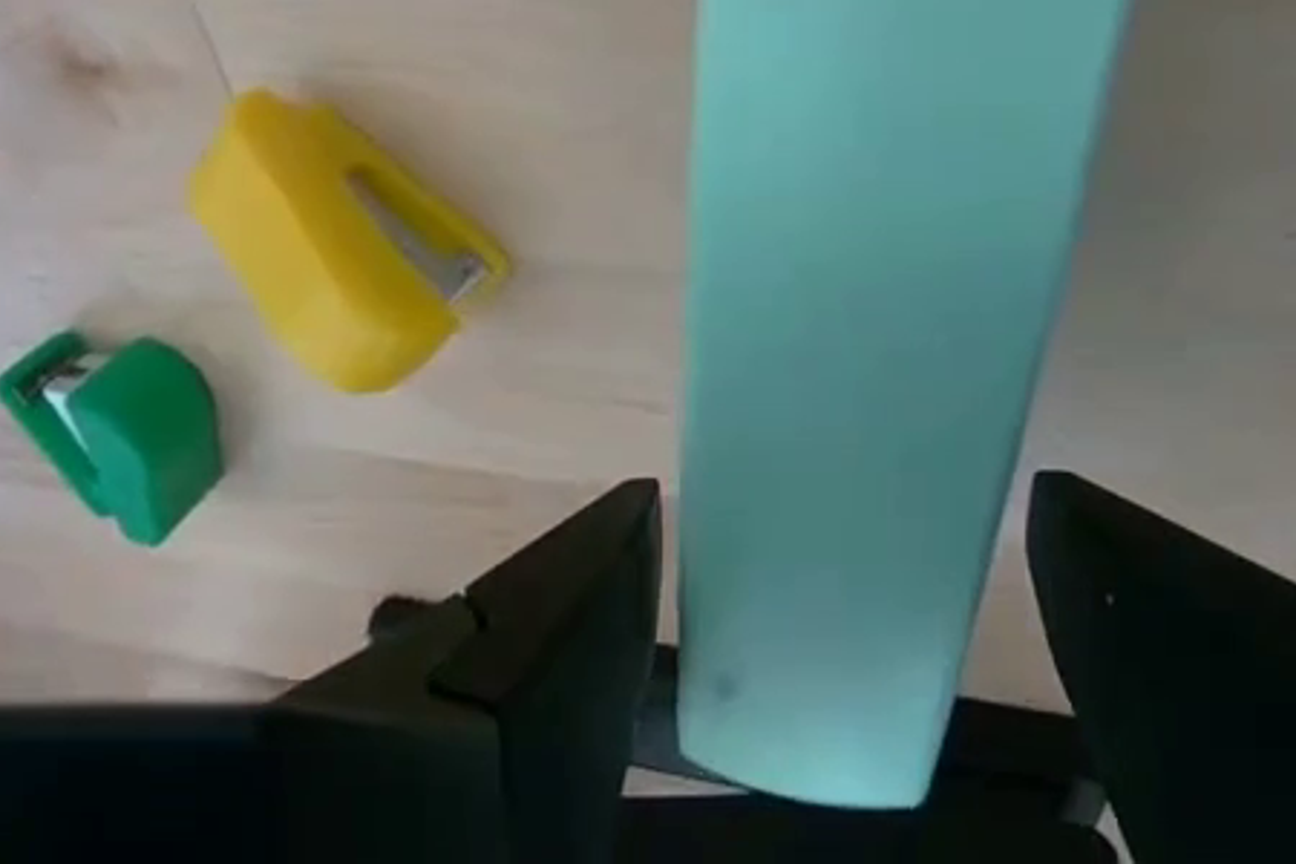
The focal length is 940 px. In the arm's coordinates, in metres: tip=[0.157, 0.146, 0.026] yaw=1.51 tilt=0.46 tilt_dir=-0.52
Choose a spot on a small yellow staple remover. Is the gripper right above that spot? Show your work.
Small yellow staple remover: pixel (341, 246)
Going straight down, the gripper lands at: (842, 511)
Gap right in the picture ≈ -0.066 m
Gap up in the picture ≈ 0.018 m
Picture right, in the arm's axes = (cos(yaw), sin(yaw)) = (cos(1.51), sin(1.51)) = (0.061, 0.998)
Picture up, in the arm's axes = (-sin(yaw), cos(yaw)) = (-0.998, 0.061)
Move = gap right × picture right + gap up × picture up = -0.066 × (0.061, 0.998) + 0.018 × (-0.998, 0.061) = (-0.022, -0.065) m
Target = tip + move = (0.157, 0.146) + (-0.022, -0.065) = (0.135, 0.081) m
Distance to move = √((-0.022)² + (-0.065)²) = 0.069 m
Lined up (within 0.02 m)? 0.069 ≥ 0.02, so no
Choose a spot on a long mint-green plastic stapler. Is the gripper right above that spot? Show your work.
Long mint-green plastic stapler: pixel (879, 292)
Going straight down, the gripper lands at: (842, 511)
Gap right in the picture ≈ 0.001 m
Gap up in the picture ≈ 0.045 m
Picture right, in the arm's axes = (cos(yaw), sin(yaw)) = (cos(1.51), sin(1.51)) = (0.061, 0.998)
Picture up, in the arm's axes = (-sin(yaw), cos(yaw)) = (-0.998, 0.061)
Move = gap right × picture right + gap up × picture up = 0.001 × (0.061, 0.998) + 0.045 × (-0.998, 0.061) = (-0.045, 0.004) m
Target = tip + move = (0.157, 0.146) + (-0.045, 0.004) = (0.112, 0.150) m
Distance to move = √((-0.045)² + 0.004²) = 0.045 m
Lined up (within 0.02 m)? 0.045 ≥ 0.02, so no
